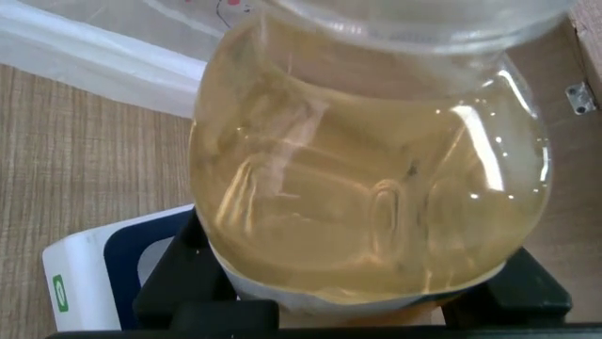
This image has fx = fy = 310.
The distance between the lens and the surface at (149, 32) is 25.9 centimetres.
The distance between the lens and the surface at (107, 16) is 24.0 centimetres.
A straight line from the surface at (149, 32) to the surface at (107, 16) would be 3.1 centimetres long.
